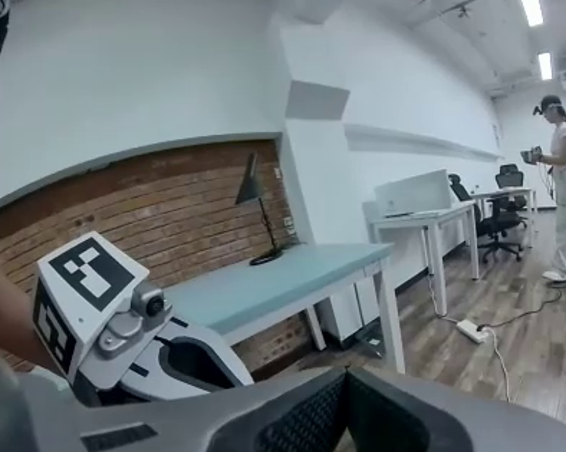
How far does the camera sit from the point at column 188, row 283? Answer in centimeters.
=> 103.3 cm.
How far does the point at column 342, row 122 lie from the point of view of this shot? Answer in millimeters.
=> The point at column 342, row 122 sits about 1365 mm away.
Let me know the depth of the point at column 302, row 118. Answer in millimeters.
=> Depth: 1260 mm.
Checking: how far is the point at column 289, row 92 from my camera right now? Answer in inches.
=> 43.8 in, roughly.
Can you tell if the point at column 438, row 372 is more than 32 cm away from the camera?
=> yes
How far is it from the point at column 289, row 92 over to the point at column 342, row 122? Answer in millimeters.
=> My estimate is 441 mm.
